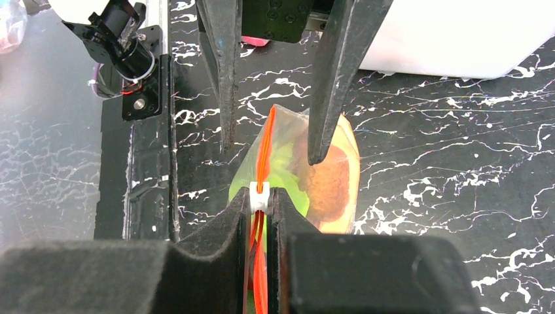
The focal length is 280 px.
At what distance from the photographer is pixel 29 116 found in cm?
52.4

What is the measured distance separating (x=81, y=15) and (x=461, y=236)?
0.544 m

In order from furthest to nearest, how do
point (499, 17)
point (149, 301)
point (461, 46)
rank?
point (461, 46) → point (499, 17) → point (149, 301)

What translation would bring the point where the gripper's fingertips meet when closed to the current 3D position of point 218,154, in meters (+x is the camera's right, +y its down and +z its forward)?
(-0.082, -0.025, 0.279)

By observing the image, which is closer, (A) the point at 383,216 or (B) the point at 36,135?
(A) the point at 383,216

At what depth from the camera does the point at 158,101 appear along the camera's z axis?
0.475 metres

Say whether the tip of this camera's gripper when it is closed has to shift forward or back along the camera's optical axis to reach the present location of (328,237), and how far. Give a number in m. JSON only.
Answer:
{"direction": "back", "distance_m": 0.115}

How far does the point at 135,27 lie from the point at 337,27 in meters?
0.406

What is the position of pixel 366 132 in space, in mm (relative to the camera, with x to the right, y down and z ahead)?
(125, -39, 401)

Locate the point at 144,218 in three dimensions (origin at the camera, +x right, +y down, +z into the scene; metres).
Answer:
(-0.194, 0.085, 0.413)

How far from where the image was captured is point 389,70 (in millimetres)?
412

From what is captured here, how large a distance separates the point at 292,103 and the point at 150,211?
0.266 m

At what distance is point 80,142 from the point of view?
18.92 inches

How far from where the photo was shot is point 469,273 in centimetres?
32.2

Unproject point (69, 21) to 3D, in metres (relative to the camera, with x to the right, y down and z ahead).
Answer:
(-0.270, -0.180, 0.363)

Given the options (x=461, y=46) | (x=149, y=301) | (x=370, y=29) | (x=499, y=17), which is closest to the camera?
(x=149, y=301)

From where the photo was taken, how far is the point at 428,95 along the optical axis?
40.4 centimetres

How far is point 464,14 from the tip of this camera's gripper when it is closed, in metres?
0.293

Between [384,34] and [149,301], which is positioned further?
[384,34]

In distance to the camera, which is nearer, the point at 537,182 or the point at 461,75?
the point at 537,182

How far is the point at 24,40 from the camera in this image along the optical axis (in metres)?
0.604

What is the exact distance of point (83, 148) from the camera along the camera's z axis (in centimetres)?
47.5

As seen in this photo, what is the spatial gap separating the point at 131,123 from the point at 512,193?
55.7 centimetres

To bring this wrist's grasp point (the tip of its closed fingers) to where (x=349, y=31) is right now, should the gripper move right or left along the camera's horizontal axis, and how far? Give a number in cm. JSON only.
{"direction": "right", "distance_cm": 3.8}

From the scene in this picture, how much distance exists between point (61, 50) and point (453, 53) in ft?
2.312

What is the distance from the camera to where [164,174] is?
17.05 inches

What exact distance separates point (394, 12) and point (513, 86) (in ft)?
0.731
